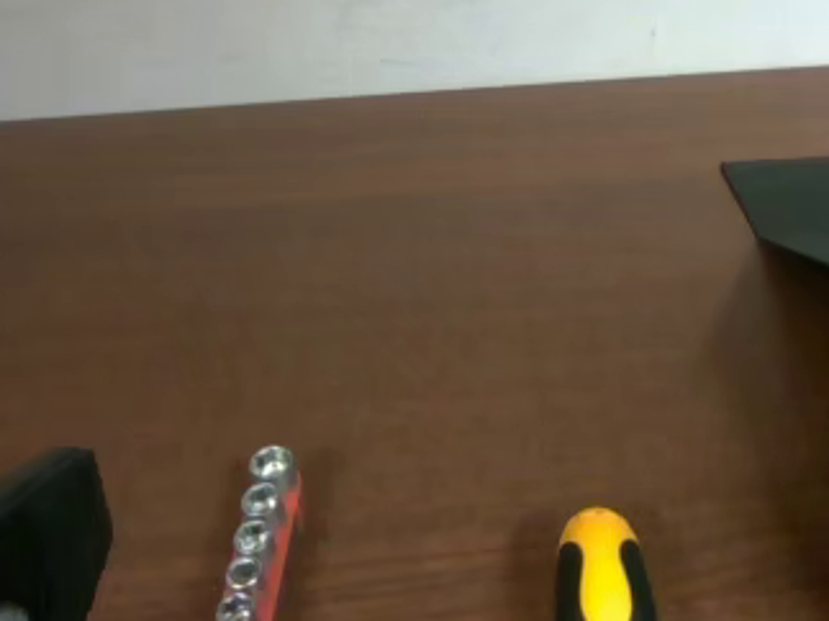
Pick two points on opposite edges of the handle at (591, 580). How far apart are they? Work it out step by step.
True size ≈ 2.6 cm
Edges: (557, 582), (647, 578)
Size in the image = √((647 - 557)² + (582 - 578)²) = 90 px
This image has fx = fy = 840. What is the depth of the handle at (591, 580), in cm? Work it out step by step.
Depth = focal length · true size / size in the image = 840 · 2.6 / 90 = 24.3 cm
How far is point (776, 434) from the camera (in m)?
0.32
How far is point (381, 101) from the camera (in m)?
0.60
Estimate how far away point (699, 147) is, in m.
0.52
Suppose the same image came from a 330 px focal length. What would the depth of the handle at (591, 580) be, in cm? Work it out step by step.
Depth = focal length · true size / size in the image = 330 · 2.6 / 90 = 9.5 cm
